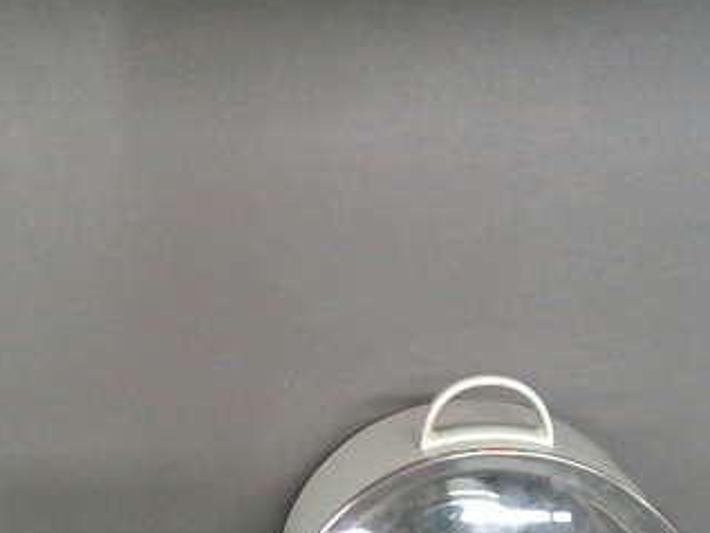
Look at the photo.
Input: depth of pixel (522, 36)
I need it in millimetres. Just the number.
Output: 577
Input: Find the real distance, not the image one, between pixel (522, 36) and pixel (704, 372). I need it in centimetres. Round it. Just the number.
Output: 25
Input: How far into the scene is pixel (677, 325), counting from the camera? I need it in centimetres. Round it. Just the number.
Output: 59
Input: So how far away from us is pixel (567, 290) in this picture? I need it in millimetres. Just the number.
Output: 584
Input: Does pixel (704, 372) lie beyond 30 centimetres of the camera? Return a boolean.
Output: True
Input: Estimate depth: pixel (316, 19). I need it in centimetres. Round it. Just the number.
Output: 57
